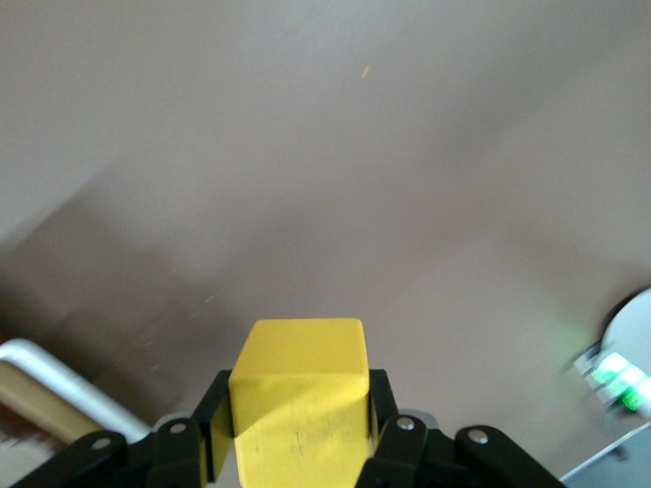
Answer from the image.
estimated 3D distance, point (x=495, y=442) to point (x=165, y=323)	44.8 cm
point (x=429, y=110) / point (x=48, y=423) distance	46.8 cm
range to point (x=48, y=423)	32.7 cm
